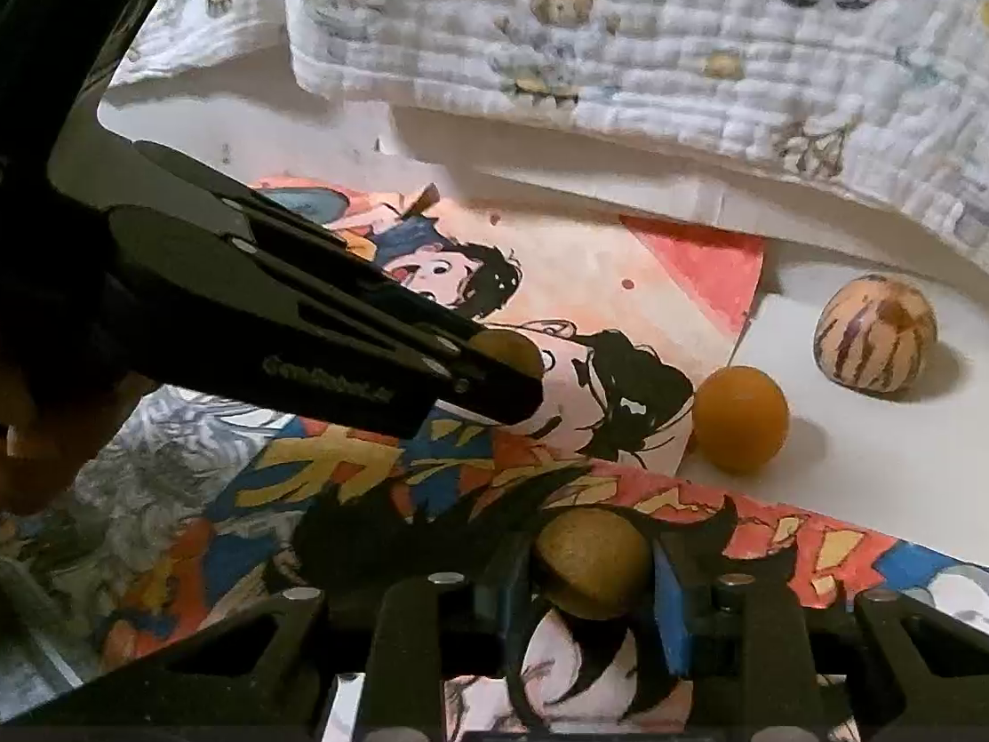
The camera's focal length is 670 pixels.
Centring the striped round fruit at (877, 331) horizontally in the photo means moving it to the left.
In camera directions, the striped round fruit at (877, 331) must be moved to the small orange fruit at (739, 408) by 0.062 m to the left, 0.029 m down and 0.027 m back.
